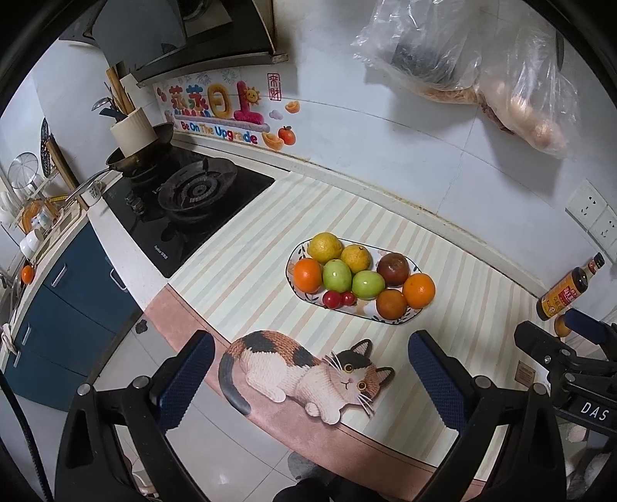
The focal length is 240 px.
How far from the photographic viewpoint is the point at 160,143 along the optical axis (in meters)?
0.650

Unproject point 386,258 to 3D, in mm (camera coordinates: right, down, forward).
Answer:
(145, -8, 431)

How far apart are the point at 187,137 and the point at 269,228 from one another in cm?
72.0

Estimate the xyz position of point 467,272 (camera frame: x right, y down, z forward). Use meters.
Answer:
(0.373, 0.025, 0.474)

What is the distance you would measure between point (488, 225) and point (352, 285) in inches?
14.24

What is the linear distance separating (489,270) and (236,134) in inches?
34.52

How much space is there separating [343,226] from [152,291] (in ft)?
1.577

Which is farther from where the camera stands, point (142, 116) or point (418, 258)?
point (142, 116)

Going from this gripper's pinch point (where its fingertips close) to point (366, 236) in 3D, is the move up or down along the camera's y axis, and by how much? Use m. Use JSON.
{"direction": "up", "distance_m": 0.094}

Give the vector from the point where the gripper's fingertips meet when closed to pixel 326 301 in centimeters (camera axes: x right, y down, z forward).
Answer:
(2.7, 3.2, 26.9)

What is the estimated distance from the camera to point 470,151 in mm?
349

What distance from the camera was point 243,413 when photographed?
1.087 ft

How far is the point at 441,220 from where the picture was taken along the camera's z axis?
1.664ft

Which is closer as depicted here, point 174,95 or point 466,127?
point 466,127

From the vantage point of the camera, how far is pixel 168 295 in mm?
456

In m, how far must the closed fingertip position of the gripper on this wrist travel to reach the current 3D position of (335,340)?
0.298

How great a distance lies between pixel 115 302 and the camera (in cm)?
98.9

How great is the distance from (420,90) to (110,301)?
153.9cm

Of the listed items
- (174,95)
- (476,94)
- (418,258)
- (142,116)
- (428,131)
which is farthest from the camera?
(174,95)

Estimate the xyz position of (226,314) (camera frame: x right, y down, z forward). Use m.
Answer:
(-0.163, 0.102, 0.435)

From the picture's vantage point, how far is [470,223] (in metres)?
0.464

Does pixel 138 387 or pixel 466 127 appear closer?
pixel 138 387

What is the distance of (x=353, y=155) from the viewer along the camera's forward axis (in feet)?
1.760

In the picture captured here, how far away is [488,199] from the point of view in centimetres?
39.2

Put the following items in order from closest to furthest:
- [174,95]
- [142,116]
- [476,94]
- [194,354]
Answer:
[194,354] → [476,94] → [142,116] → [174,95]

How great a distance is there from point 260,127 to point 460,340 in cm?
76.6

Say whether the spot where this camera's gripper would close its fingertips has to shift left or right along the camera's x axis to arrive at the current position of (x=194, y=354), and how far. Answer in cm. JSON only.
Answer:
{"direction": "left", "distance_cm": 5.0}
